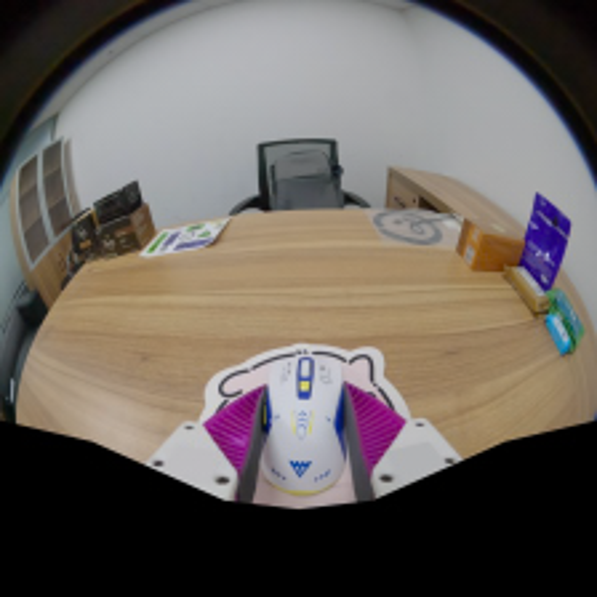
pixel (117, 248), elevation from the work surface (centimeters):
2.4
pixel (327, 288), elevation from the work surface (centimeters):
0.0
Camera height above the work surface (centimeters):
20.0
